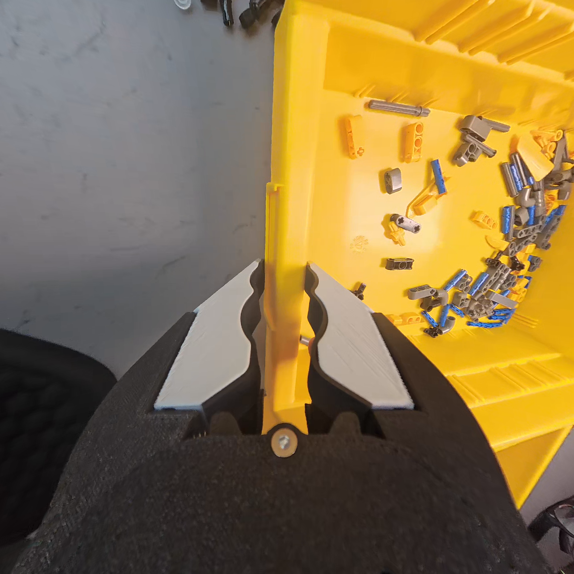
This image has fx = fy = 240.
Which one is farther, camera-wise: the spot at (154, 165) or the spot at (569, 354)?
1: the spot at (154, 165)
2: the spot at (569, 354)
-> 2
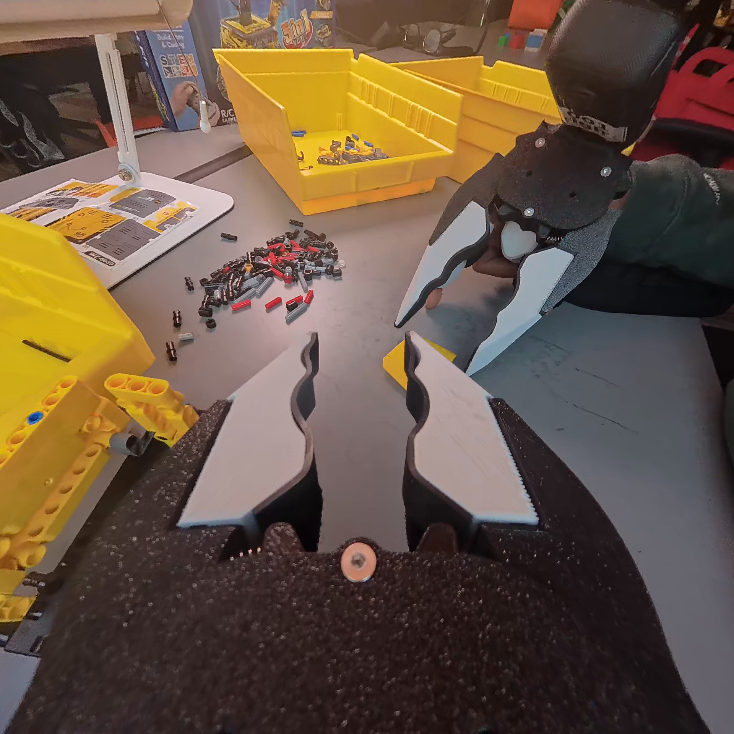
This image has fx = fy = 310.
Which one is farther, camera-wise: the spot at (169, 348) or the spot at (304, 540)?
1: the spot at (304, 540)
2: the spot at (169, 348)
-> 2
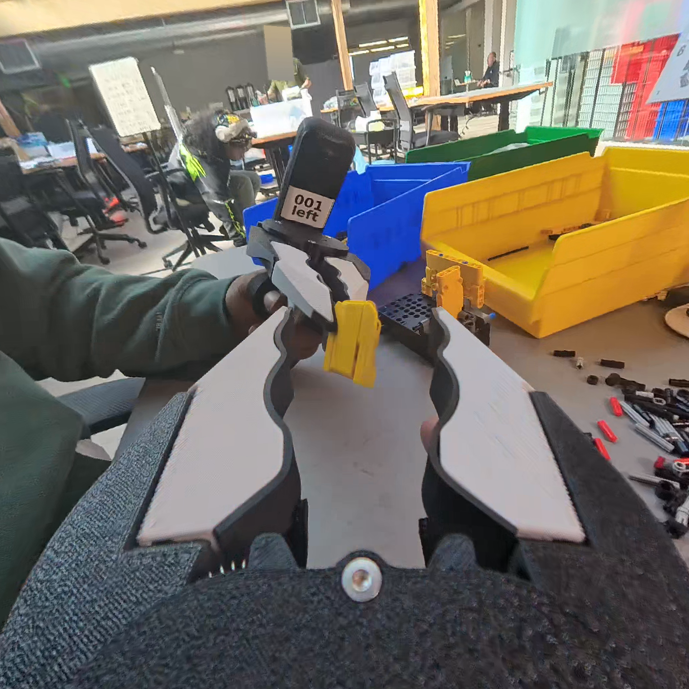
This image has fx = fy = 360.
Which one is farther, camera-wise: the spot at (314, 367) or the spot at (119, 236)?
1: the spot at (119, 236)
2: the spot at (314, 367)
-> 1
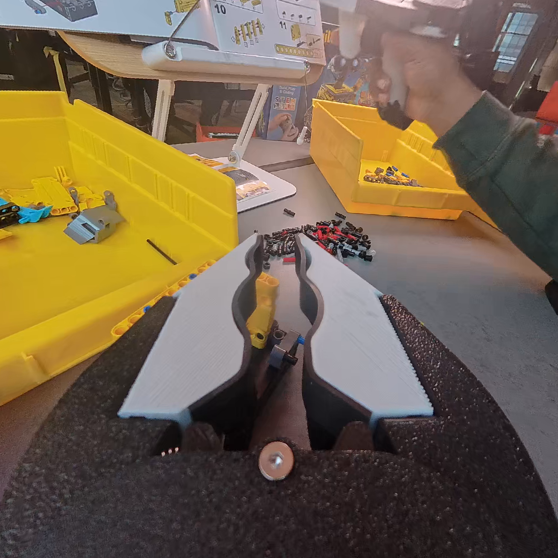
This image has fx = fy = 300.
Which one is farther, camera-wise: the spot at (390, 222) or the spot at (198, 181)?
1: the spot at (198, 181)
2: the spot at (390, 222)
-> 2
